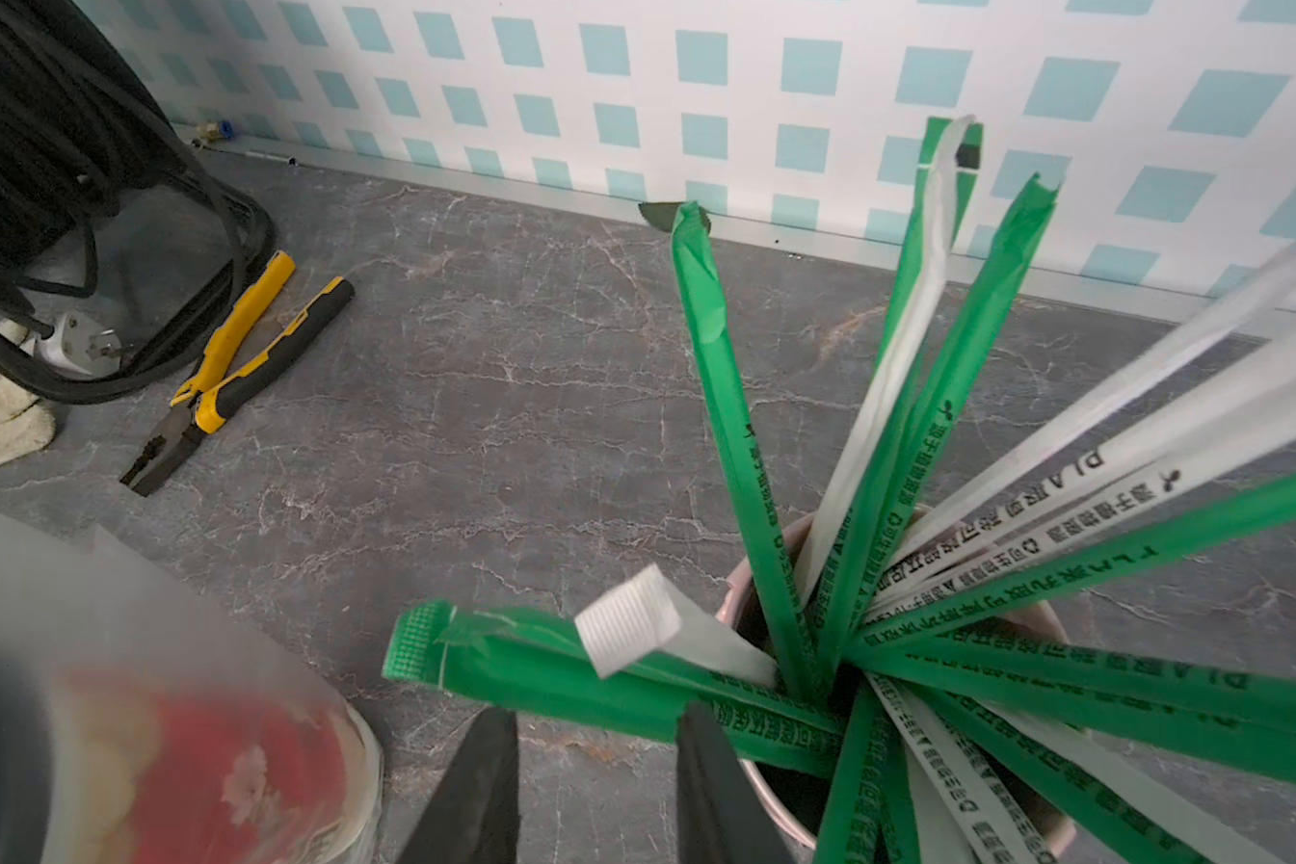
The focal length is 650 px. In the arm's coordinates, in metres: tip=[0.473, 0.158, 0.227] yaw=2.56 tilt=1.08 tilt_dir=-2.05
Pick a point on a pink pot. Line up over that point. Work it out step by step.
Pink pot: at (1051, 814)
Going straight down, the gripper lands at: (687, 831)
Offset right in the image ≈ 0.095 m
Offset up in the image ≈ -0.001 m
Image right, in the arm's axes = (cos(yaw), sin(yaw)) = (cos(2.56), sin(2.56)) = (-0.836, 0.549)
Image up, in the arm's axes = (-sin(yaw), cos(yaw)) = (-0.549, -0.836)
Move = offset right × image right + offset up × image up = 0.095 × (-0.836, 0.549) + (-0.001) × (-0.549, -0.836) = (-0.079, 0.053) m
New position = tip + move = (0.473, 0.158) + (-0.079, 0.053) = (0.394, 0.211) m
Distance to move = √((-0.079)² + 0.053²) = 0.095 m
Lined up before moving (within 0.02 m)? 0.095 ≥ 0.02, so no
